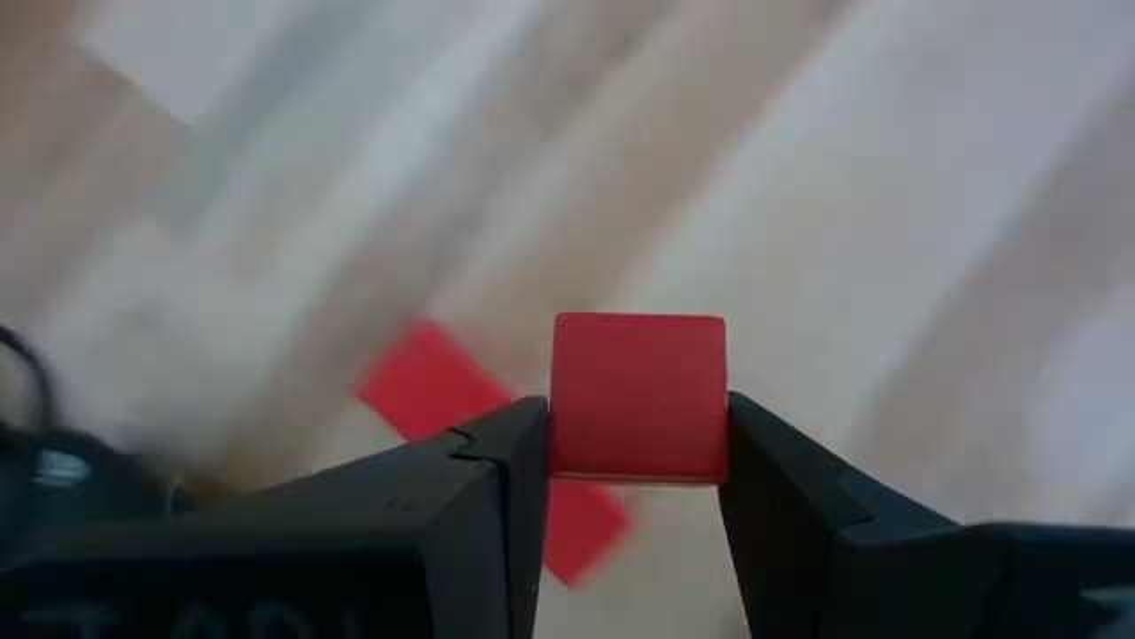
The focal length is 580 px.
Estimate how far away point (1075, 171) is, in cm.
19.7
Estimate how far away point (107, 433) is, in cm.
17.5
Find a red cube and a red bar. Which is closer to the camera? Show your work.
Red cube: pixel (641, 394), depth ≈ 9.8 cm
Red bar: pixel (426, 394), depth ≈ 17.8 cm
Depths: 9.8 < 17.8
Answer: red cube
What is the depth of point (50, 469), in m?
0.16
